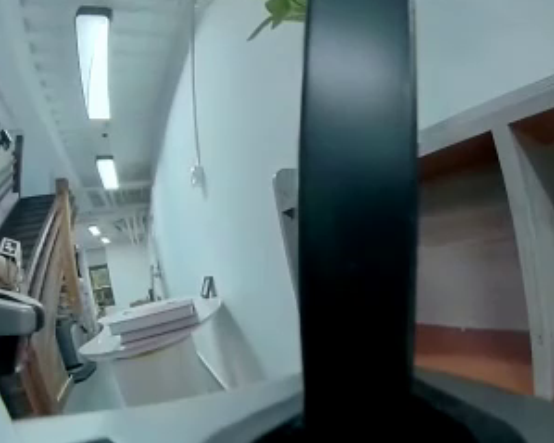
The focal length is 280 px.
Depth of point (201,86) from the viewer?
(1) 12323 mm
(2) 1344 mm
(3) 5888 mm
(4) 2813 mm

2

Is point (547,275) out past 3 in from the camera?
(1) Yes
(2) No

1

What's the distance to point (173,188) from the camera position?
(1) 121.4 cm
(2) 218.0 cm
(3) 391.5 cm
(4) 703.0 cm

2

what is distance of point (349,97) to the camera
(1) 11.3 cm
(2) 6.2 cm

2

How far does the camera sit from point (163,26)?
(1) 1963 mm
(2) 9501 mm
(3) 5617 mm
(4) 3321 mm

1

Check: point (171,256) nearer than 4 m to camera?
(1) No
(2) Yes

2

